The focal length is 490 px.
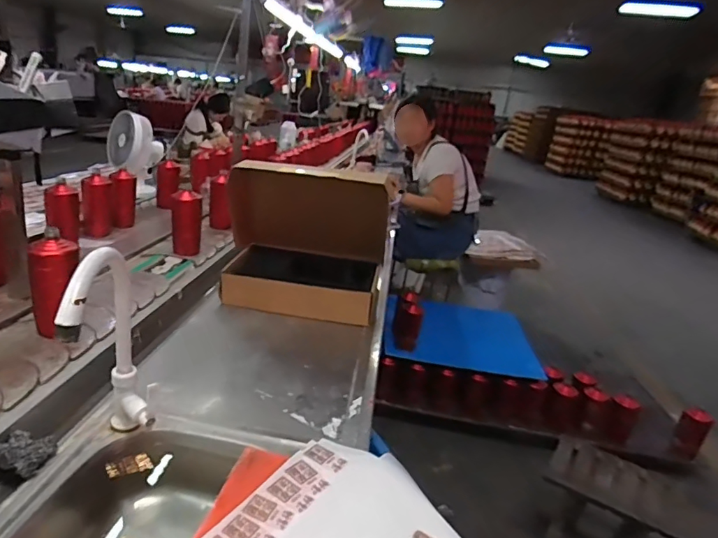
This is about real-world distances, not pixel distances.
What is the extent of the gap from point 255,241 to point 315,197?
0.781 ft

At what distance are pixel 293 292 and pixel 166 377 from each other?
0.342 m

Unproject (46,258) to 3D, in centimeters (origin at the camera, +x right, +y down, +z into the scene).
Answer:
(-53.6, -1.8, 78.1)

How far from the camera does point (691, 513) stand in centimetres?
144.5

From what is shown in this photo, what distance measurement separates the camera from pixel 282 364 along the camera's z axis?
90.9 centimetres

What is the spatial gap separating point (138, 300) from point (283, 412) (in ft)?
1.527

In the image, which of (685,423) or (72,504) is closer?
(72,504)

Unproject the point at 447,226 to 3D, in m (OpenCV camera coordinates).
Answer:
(0.408, -0.200, 2.402)

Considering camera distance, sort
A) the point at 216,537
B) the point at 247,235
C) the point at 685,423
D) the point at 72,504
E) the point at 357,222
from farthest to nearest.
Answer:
1. the point at 685,423
2. the point at 247,235
3. the point at 357,222
4. the point at 72,504
5. the point at 216,537

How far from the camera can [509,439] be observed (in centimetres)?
180.0

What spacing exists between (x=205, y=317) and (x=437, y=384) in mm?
1038

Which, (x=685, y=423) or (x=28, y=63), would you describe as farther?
(x=685, y=423)

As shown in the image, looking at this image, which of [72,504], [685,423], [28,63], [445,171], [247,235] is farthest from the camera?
[445,171]

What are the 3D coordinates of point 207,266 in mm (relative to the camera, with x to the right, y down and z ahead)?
(-400, -7, 1247)

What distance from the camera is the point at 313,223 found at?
3.896 ft

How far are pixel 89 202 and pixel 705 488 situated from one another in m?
2.213

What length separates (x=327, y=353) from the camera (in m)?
0.960

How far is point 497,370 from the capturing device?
1908 millimetres

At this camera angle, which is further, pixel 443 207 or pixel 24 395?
pixel 443 207

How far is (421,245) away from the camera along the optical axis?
2.427m

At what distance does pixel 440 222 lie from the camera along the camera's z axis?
2.379 metres

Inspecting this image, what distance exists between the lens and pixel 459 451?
1820 millimetres

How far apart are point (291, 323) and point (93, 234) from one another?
0.720 metres
